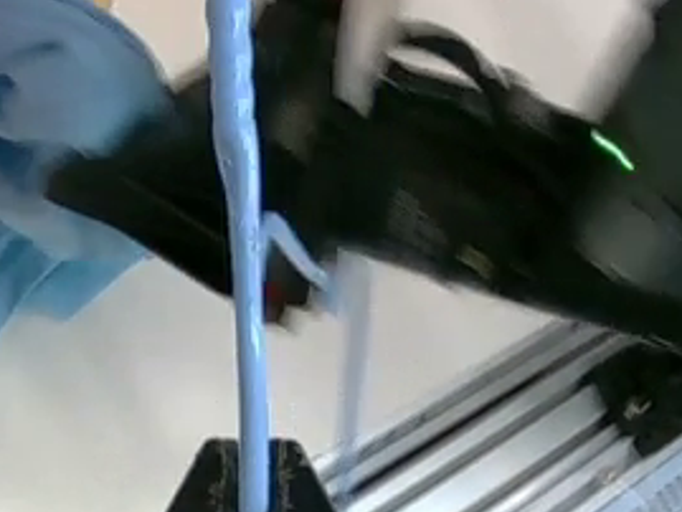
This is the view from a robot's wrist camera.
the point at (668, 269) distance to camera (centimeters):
23
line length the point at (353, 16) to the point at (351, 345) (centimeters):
39
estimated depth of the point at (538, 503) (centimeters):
62
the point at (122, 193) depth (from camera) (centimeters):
32
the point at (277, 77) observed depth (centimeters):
25
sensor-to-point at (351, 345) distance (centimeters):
61
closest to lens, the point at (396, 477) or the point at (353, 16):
point at (353, 16)
